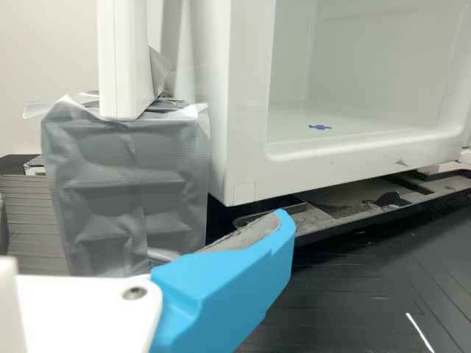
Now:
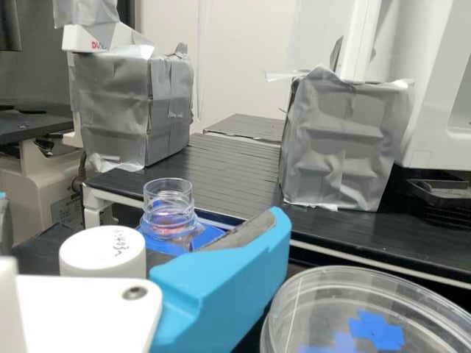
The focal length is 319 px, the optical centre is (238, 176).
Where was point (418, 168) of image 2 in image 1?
[247, 203]
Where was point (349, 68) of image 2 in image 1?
[108, 100]
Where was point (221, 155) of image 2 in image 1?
[21, 212]
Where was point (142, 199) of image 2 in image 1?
out of view
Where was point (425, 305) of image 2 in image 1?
out of view
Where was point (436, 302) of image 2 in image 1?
out of view
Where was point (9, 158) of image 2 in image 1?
out of view
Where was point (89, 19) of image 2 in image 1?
out of view
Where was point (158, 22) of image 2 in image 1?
out of view
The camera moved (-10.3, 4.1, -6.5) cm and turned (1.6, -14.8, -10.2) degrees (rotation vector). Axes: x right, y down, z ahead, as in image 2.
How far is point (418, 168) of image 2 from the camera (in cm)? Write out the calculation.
Same point in image 1: (247, 203)
Lens distortion: small
Corrected for the turn = (247, 203) rotated by (-1.6, 14.8, 10.2) degrees = (326, 222)
Shift in x = 326 − 418 = -92 px
Pixels from centre = 326 − 238 = 88 px
Depth = (focal length × move right − pixels from centre × move ahead) / shift = (319 × (-10.3) − 88 × (-6.5)) / (-92) = (-3285.7 − (-572)) / (-92) = -2713.7 / (-92) = 29.5 cm
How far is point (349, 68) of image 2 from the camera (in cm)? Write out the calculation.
Same point in image 1: (108, 100)
Lens distortion: small
Corrected for the turn = (108, 100) rotated by (-1.6, 14.8, 10.2) degrees = (210, 100)
Shift in x = 210 − 349 = -139 px
Pixels from centre = 210 − 238 = -28 px
Depth = (focal length × move right − pixels from centre × move ahead) / shift = (319 × (-10.3) − (-28) × (-6.5)) / (-139) = (-3285.7 − 182) / (-139) = -3467.7 / (-139) = 24.9 cm
